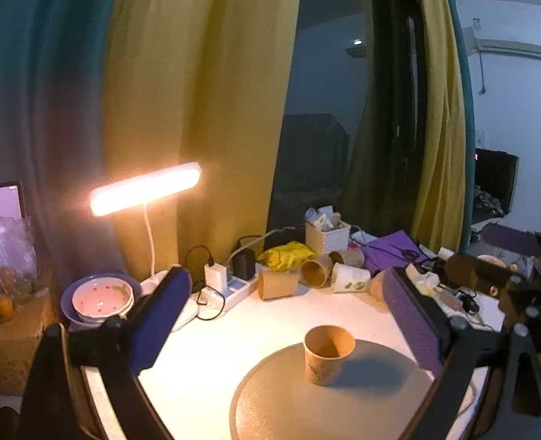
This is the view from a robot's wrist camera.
Q1. Give me the range from the camera to the white table @ (204, 365). Reply in plain English.
A1. Looks like 35.1 cm.

Q2. please estimate depth for the surface at (310, 150)
Reply in plain English.
A2. It's about 102.1 cm away.

Q3. Quick one: depth of the surface at (449, 157)? Reply in plain English.
A3. The surface at (449, 157) sits about 96.0 cm away.

